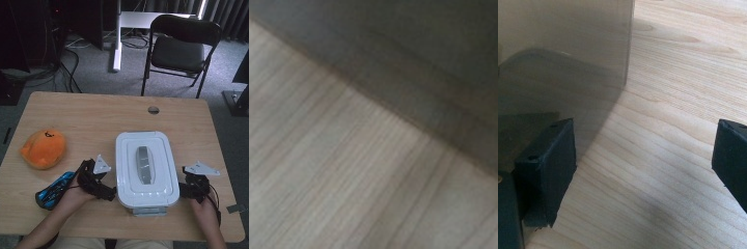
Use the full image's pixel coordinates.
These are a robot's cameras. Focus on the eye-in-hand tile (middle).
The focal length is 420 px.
If I drew a straight line from the spot at pixel column 286, row 224 to the spot at pixel column 384, row 65, how long would it be? Use cm.
6.1
Please report the distance between the lens and the spot at pixel column 475, row 143. Use cm.
15.2
The spot at pixel column 286, row 224 closer than 20 centimetres to the lens? (Y/N)
Y
the depth at the spot at pixel column 325, row 30? Use cm.
14.4
Please report the distance between the lens and the spot at pixel column 384, row 65. Use cm.
14.2
Does the spot at pixel column 319, row 199 lie beyond 9 centimetres of the camera? (Y/N)
Y
Please report the distance between the lens and the spot at pixel column 444, row 162. Use cm.
15.8
